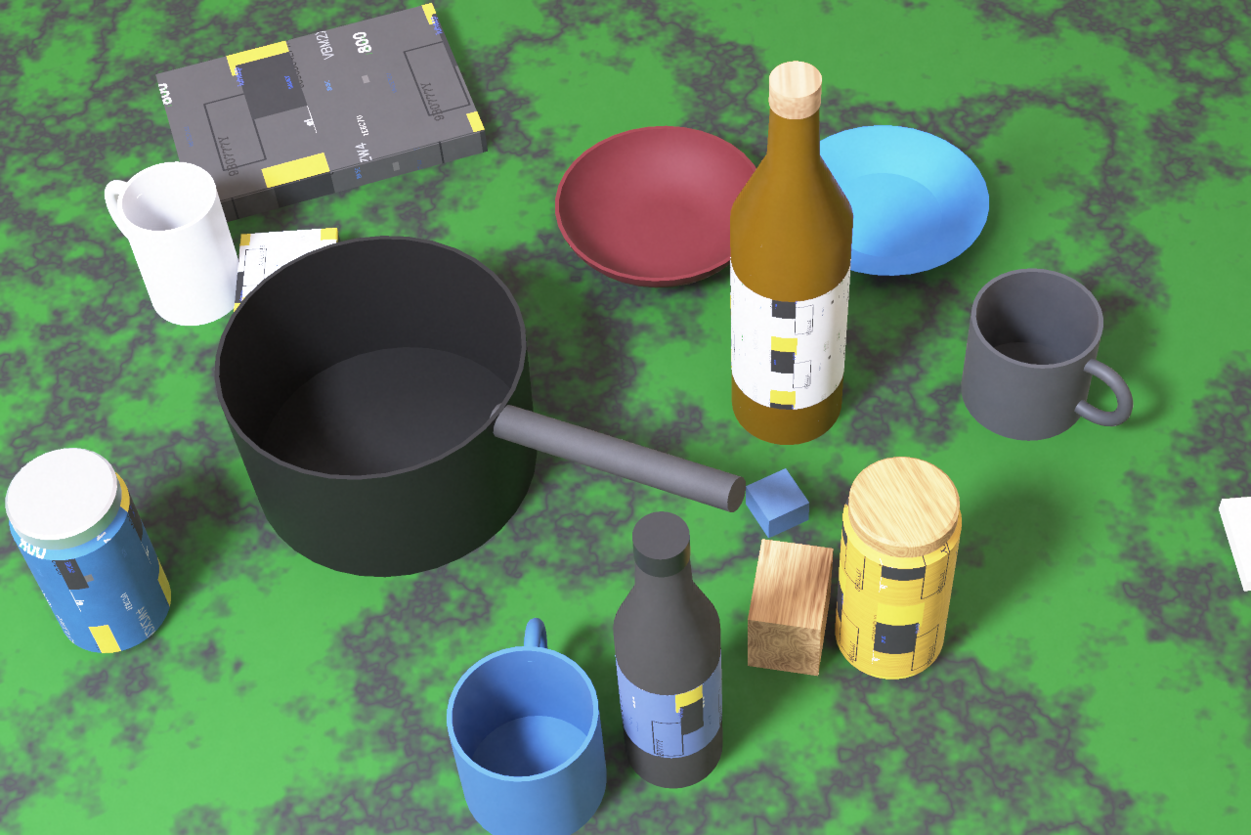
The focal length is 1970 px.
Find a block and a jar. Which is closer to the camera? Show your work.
Block: at (777, 503), depth ≈ 128.5 cm
Jar: at (896, 566), depth ≈ 111.8 cm
Depths: 111.8 < 128.5
Closer: jar
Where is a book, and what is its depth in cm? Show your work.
Location: (323, 111)
Opposite edges: (177, 152), (460, 75)
Span in pixels = √((460 − 177)² + (152 − 75)²) = 293 px
True span ≈ 22.6 cm
Distance = focal length × true span / span in pixels = 1970 × 22.6 / 293 = 152.0 cm
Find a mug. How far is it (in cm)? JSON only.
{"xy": [528, 736], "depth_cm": 120.9}
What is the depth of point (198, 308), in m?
1.42
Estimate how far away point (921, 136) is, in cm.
147.9
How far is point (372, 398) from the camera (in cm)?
137.5
